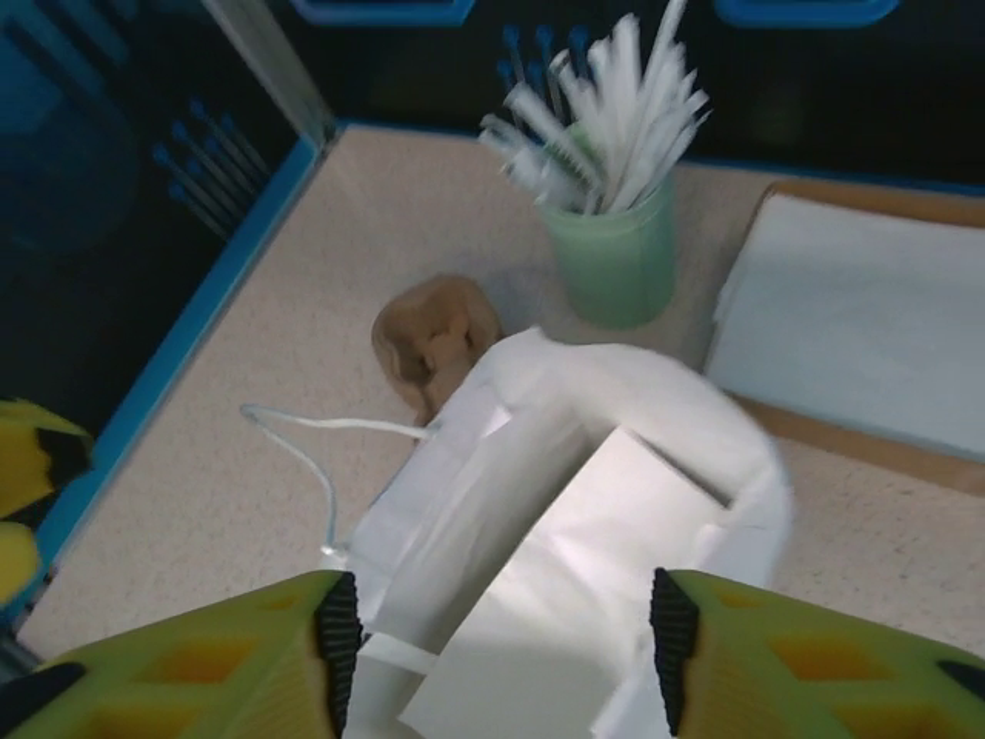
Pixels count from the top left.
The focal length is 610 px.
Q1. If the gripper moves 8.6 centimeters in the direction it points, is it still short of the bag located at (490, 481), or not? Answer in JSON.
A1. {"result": true}

